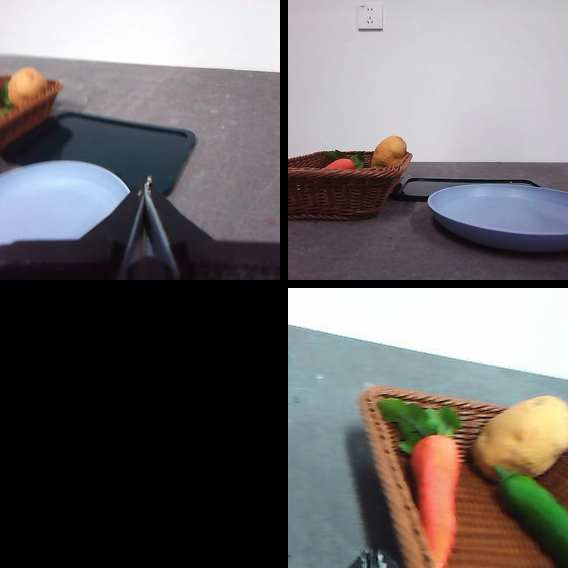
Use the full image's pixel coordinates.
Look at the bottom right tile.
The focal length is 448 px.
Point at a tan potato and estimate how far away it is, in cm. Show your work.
Pixel: (525, 435)
Edges: (509, 406), (542, 473)
Apparent size = √((542 − 509)² + (473 − 406)²) = 75 px
Actual size ≈ 6.5 cm
Depth = focal length × actual size / apparent size = 448 × 6.5 / 75 = 38.8 cm
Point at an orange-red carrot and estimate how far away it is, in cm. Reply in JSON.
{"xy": [435, 490], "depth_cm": 32.4}
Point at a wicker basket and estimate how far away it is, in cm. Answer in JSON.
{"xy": [391, 495], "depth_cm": 27.1}
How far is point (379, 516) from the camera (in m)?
0.350
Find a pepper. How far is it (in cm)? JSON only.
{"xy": [559, 540], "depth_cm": 32.8}
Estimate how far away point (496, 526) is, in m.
0.358
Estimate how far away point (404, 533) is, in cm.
24.3
